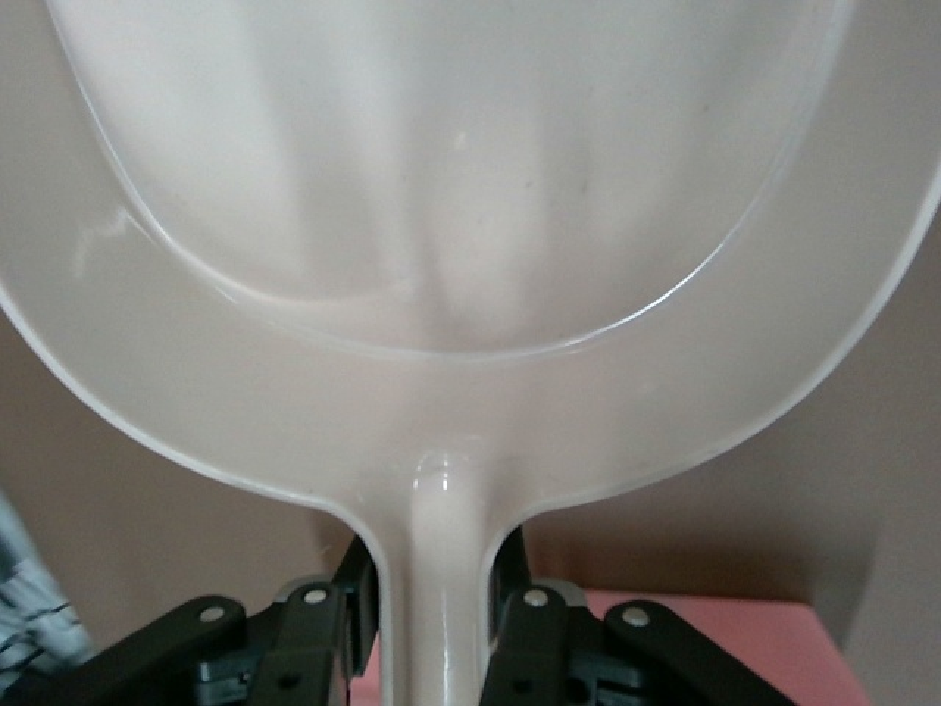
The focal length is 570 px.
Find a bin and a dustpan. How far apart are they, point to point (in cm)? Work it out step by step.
Bin: at (765, 649), depth ≈ 31.3 cm
Dustpan: at (471, 221), depth ≈ 17.5 cm
Offset in the image plane ≈ 26.0 cm
Depth offset = 31.3 - 17.5 = 13.8 cm
Total distance = √(offset in the image plane² + depth offset²) = √(26.0² + 13.8²) = 29.4 cm
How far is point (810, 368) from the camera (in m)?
0.13
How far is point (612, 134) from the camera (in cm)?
16.4
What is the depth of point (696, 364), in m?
0.15
